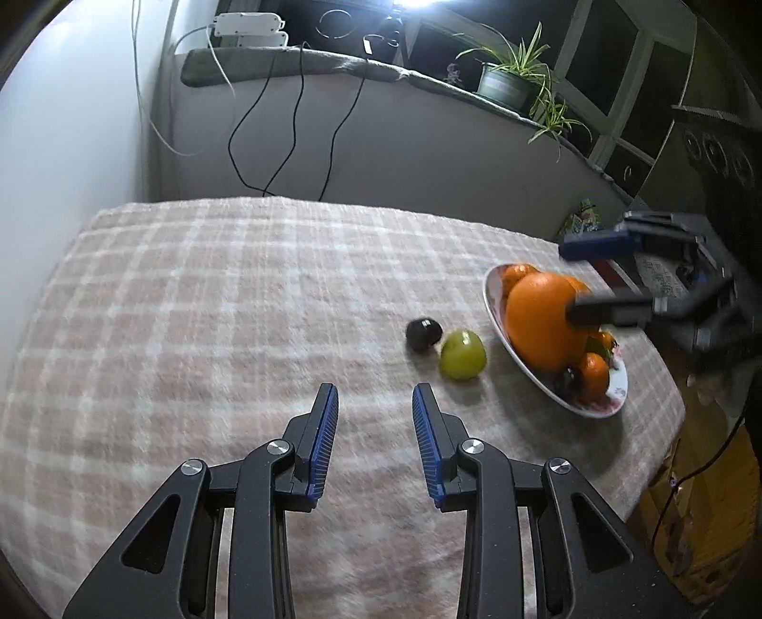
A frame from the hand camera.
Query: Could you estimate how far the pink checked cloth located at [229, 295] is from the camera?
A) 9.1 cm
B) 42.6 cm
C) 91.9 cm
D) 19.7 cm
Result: D) 19.7 cm
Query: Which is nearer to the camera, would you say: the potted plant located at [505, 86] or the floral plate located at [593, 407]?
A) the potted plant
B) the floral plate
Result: B) the floral plate
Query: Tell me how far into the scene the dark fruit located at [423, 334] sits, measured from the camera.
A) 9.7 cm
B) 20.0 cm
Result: B) 20.0 cm
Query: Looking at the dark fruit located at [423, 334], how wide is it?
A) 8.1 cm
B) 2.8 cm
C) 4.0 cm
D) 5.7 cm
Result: B) 2.8 cm
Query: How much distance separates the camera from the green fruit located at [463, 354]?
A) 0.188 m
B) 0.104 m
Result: A) 0.188 m
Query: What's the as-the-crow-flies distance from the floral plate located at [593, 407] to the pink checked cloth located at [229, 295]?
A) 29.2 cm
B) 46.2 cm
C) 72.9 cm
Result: A) 29.2 cm
